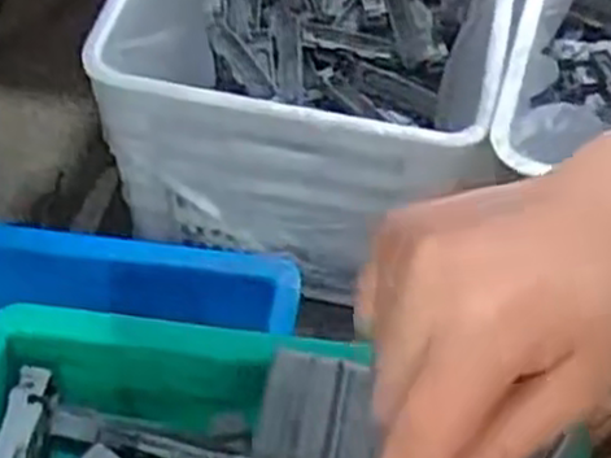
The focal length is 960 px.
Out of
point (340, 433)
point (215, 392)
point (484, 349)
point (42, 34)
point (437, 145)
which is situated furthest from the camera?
point (42, 34)

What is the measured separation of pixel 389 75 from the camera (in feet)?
3.426

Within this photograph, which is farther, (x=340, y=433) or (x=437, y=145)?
(x=437, y=145)

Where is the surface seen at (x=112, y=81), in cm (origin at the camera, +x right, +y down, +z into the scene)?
(-16.1, -12.4, 80.5)

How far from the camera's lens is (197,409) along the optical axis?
1.512 ft

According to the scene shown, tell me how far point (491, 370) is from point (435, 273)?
0.106ft

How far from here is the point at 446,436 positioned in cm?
28.1

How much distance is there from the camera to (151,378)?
0.444 meters

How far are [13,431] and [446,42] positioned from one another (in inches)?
29.51

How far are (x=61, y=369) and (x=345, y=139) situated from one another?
0.412 meters

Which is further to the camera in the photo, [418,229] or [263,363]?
[263,363]

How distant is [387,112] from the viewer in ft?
3.444

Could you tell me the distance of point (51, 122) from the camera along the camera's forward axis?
1.208 metres

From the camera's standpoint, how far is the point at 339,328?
3.522ft

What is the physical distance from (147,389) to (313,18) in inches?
27.38

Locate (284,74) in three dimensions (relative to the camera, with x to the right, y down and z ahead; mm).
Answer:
(-23, -169, 1046)

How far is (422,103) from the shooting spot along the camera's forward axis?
1045 mm

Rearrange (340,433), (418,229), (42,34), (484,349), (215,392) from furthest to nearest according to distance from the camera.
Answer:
(42,34) → (215,392) → (340,433) → (418,229) → (484,349)

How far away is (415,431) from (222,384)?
169 mm

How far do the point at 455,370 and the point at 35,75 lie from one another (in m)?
1.091

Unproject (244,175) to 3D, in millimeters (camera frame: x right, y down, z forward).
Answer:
(-55, -48, 866)

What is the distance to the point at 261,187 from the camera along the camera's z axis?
876mm

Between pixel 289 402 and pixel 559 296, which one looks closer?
pixel 559 296
